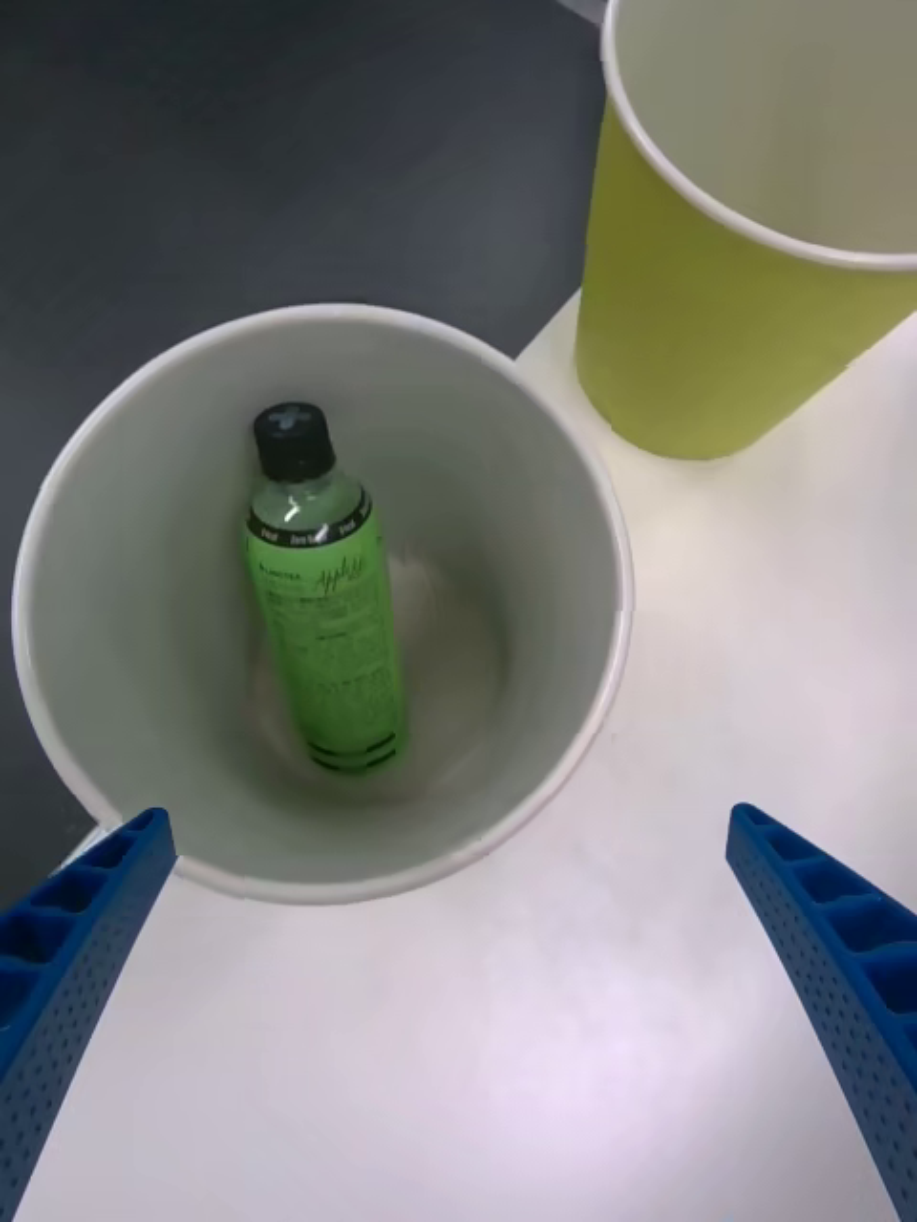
- the bottle width across: 0.061m
- the black cap grip opening: 0.029m
